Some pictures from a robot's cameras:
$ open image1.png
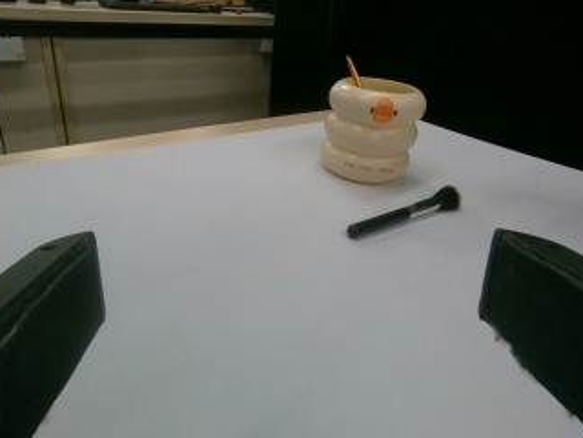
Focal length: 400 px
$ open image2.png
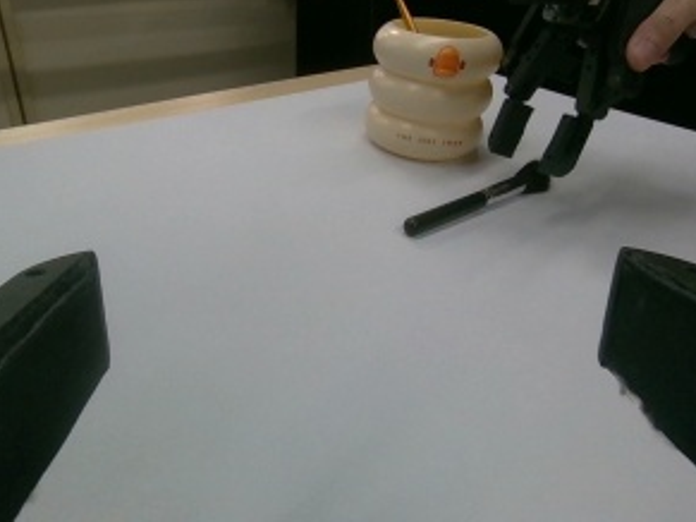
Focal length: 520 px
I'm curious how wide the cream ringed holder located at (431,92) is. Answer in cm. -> 9.7 cm.
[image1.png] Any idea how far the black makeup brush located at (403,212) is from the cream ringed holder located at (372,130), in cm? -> 9.6 cm.
